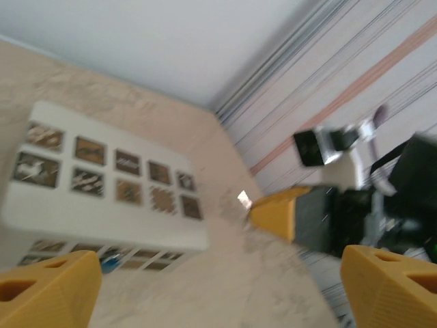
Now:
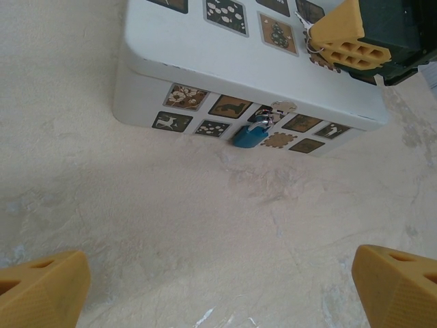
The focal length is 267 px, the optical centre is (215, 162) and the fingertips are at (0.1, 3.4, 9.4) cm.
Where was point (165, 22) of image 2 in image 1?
[36, 197]
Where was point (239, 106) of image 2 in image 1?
[93, 247]
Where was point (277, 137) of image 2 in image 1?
[131, 263]
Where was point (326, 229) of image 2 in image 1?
out of view
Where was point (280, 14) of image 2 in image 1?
[133, 176]
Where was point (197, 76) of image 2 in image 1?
[56, 235]
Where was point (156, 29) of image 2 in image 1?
[28, 204]
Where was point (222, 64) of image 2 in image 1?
[78, 223]
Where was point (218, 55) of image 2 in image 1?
[76, 216]
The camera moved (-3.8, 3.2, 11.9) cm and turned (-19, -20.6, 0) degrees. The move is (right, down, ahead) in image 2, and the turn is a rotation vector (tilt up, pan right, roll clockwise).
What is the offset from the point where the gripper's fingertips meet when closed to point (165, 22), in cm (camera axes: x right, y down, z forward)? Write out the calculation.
Match in image 1: (36, 197)
Lens distortion: small
Without the rotation = (36, 197) rotated by (19, 20.6, 0) degrees = (152, 108)
Disparity in y = 108 − 22 = 86 px
Pixels from centre = 108 − 162 = -54 px
Depth = (focal length × move down − pixels from centre × move ahead) / disparity = (267 × 3.2 − (-54) × 11.9) / 86 = (854.4 − (-642.6)) / 86 = 1497 / 86 = 17.4 cm
Right of the camera = (x − centre x) × depth / focal length = (165 − 215) × 17.4 / 267 = -3.3 cm
Down from the camera = (y − centre y) × depth / focal length = (22 − 162) × 17.4 / 267 = -9.1 cm
From the fingertips = (right, down, depth) − fingertips = (-3.3, -9.1, 17.4) − (0.1, 3.4, 9.4) = (-3.4, -12.5, 8.0) cm
Between the fingers? no
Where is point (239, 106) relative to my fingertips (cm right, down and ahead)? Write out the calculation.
Match in image 1: (93, 247)
Lens distortion: small
Without the rotation = (93, 247) rotated by (19, 20.6, 0) degrees = (200, 152)
Disparity in y = 152 − 106 = 46 px
Pixels from centre = 152 − 162 = -10 px
Depth = (focal length × move down − pixels from centre × move ahead) / disparity = (267 × 3.2 − (-10) × 11.9) / 46 = (854.4 − (-119)) / 46 = 973.4 / 46 = 21.2 cm
Right of the camera = (x − centre x) × depth / focal length = (239 − 215) × 21.2 / 267 = 1.9 cm
Down from the camera = (y − centre y) × depth / focal length = (106 − 162) × 21.2 / 267 = -4.4 cm
From the fingertips = (right, down, depth) − fingertips = (1.9, -4.4, 21.2) − (0.1, 3.4, 9.4) = (1.8, -7.8, 11.8) cm
Between the fingers? no
